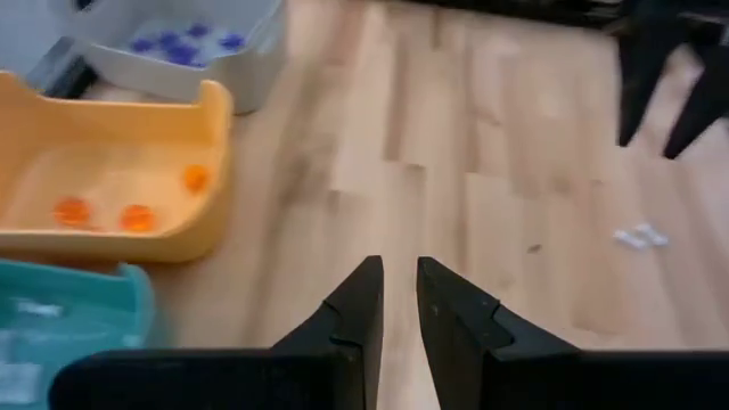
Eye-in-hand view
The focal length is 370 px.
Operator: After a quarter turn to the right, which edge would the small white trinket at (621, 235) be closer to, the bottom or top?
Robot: bottom
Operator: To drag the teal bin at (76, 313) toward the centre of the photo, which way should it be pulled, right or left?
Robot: right
